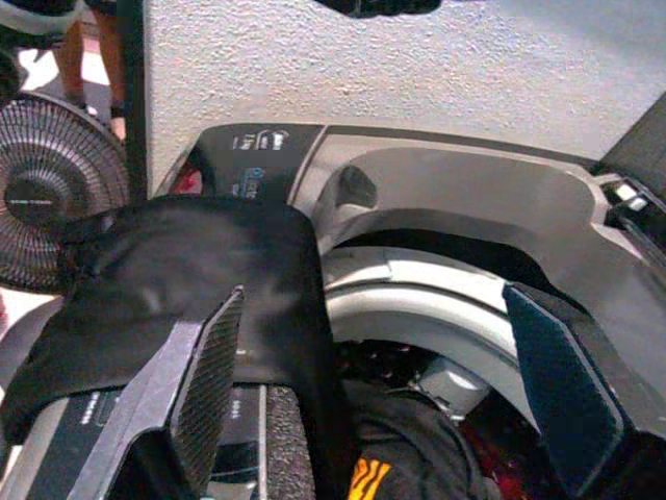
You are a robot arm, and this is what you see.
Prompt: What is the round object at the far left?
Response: It is an electric fan.

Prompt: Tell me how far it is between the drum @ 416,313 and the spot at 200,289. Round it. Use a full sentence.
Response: The straight-line distance between the drum @ 416,313 and the spot at 200,289 is 24 cm.

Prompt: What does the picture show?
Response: A gripper is reaching over an open top-loading washing machine with clothes inside and a black garment draped over its left side.

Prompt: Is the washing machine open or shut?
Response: Open

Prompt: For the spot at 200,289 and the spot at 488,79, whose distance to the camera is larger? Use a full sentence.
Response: Of the spot at 200,289 and the spot at 488,79, the camera is farther from the spot at 488,79.

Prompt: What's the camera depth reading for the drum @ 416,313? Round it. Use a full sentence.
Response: Along the camera's viewing axis, the drum @ 416,313 is 40 cm out.

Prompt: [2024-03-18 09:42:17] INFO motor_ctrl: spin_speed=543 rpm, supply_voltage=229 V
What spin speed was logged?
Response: 543 rpm

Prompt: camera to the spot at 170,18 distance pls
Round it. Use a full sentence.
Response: From the viewpoint of this photo, the spot at 170,18 is 46 cm away.

